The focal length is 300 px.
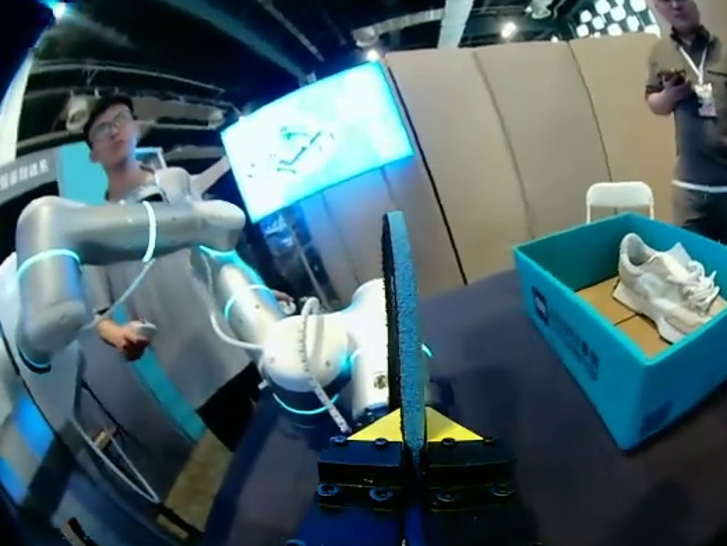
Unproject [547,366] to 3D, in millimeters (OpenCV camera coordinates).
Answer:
(277, 140, 366)

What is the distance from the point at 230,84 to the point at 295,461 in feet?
19.588

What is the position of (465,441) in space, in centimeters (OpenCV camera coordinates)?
(3.0, 5.3, 7.7)

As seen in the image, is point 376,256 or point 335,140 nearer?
point 335,140

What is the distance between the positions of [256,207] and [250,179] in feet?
0.584

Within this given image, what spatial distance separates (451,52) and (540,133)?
0.836 m

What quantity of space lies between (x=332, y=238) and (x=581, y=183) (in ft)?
6.225

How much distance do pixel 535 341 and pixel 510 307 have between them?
5.46 inches

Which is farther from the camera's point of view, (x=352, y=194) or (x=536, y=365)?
(x=352, y=194)

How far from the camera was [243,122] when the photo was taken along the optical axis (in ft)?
4.968

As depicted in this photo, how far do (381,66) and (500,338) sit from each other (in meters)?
1.634

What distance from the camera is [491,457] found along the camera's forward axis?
6.7 centimetres

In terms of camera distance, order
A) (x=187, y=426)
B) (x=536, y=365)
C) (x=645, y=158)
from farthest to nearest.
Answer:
1. (x=187, y=426)
2. (x=645, y=158)
3. (x=536, y=365)

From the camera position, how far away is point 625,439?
0.177 m

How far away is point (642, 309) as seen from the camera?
31.7cm

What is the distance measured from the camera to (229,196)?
2.114m

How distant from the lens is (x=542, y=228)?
1831mm

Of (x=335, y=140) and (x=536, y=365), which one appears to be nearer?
(x=536, y=365)

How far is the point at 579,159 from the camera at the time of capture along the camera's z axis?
1.607m

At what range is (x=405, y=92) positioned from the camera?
152.9 cm

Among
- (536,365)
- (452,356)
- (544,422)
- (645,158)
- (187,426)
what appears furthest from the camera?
(187,426)

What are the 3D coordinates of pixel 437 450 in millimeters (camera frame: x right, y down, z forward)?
(21, 53, 75)

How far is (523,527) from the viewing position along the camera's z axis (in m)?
0.043
